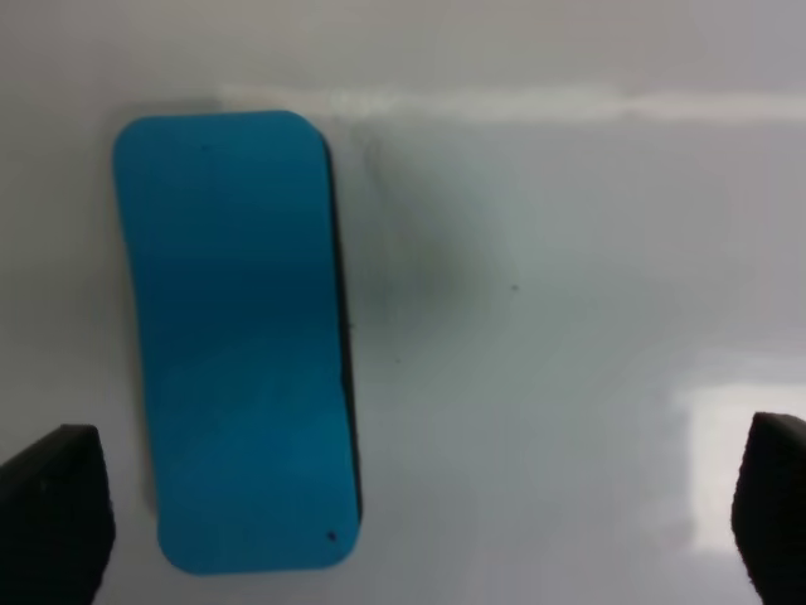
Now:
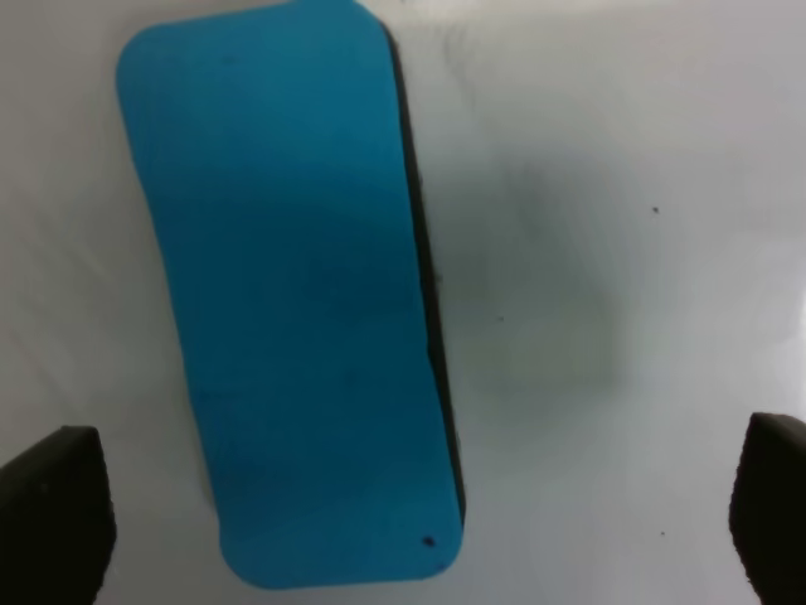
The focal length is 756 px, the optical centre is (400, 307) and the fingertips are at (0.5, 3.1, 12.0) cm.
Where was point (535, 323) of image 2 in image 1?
[426, 366]
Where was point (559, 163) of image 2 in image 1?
[448, 247]
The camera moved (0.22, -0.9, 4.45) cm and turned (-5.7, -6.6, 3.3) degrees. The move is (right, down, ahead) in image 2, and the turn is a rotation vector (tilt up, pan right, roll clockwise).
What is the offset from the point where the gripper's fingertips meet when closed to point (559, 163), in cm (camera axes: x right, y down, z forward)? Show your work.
In image 1: (448, 247)
Lens distortion: small
Corrected for the turn = (448, 247) rotated by (5.7, 6.6, -3.3) degrees = (532, 164)
Shift in x = 532 - 559 = -27 px
Pixels from centre = 532 - 400 = 132 px
Depth = (focal length * move right - pixels from centre * move ahead) / shift = (756 * 0.22 - 132 * 4.45) / (-27) = (166.32 - 587.4) / (-27) = -421.08 / (-27) = 15.6 cm
Right of the camera = (x - centre x) * depth / focal length = (559 - 400) * 15.6 / 756 = 3.3 cm
Down from the camera = (y - centre y) * depth / focal length = (163 - 307) * 15.6 / 756 = -3.0 cm
Offset = (right, down, depth) - fingertips = (3.3, -3.0, 15.6) - (0.5, 3.1, 12.0) = (2.8, -6.1, 3.6) cm
Would closing now pinch that exact spot? no
